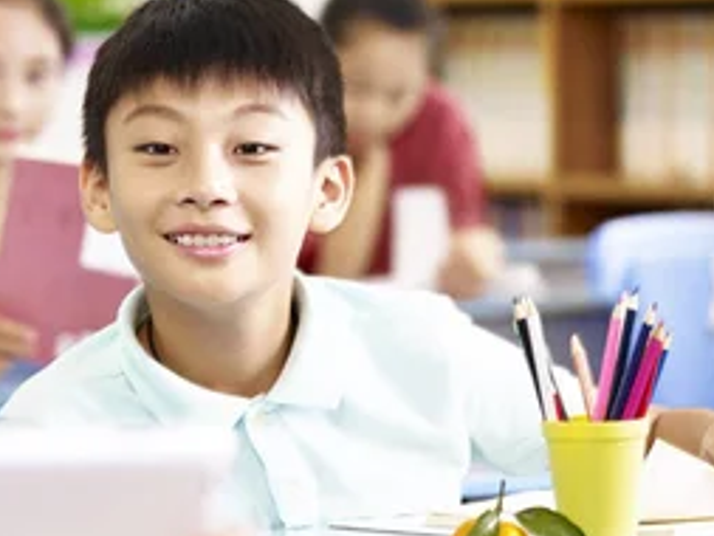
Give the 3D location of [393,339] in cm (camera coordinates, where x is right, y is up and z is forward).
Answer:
(3, -6, 274)

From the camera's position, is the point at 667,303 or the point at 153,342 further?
the point at 667,303

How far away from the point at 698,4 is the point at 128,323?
469 cm

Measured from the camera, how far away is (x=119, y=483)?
4.07 feet

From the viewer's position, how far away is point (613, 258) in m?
5.62

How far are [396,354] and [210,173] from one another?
0.24 meters

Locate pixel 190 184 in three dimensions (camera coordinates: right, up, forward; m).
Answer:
(-0.14, 0.07, 2.65)

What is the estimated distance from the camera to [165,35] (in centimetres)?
266

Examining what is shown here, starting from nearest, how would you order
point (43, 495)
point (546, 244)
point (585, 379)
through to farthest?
point (43, 495) → point (585, 379) → point (546, 244)

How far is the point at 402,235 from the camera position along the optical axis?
5.62 meters

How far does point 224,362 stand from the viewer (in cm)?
270

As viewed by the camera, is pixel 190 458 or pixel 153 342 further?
pixel 153 342

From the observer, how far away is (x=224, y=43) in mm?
2656

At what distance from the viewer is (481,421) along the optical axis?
2805 millimetres

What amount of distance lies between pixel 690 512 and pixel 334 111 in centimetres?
52

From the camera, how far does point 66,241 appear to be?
3.82m

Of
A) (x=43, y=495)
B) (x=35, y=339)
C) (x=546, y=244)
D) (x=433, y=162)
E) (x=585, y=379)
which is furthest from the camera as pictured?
(x=546, y=244)

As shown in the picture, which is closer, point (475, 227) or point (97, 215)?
point (97, 215)

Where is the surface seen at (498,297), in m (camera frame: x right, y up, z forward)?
(0.26, -0.05, 5.65)

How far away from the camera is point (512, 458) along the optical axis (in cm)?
286

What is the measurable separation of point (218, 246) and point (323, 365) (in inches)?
5.4

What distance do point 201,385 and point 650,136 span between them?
15.4ft

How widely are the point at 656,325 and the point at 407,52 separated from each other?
3495 millimetres
